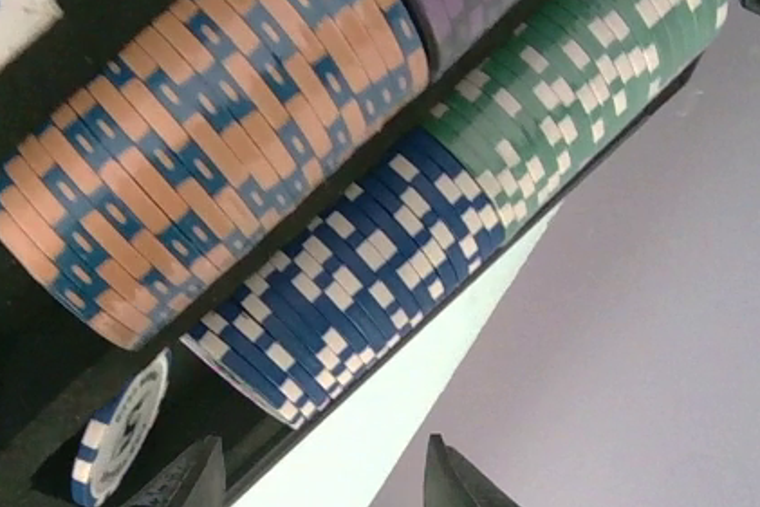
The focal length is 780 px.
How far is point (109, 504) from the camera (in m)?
0.179
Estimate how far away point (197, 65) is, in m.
0.110
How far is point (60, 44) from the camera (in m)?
0.106
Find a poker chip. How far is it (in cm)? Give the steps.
Position in the image: (262, 78)
Edges: (133, 40), (291, 211)
Size in the image = √((291 - 133)² + (211 - 40)²) = 233 px
True size ≈ 3.4 cm
Distance = focal length · true size / size in the image = 780 · 3.4 / 233 = 11.4 cm
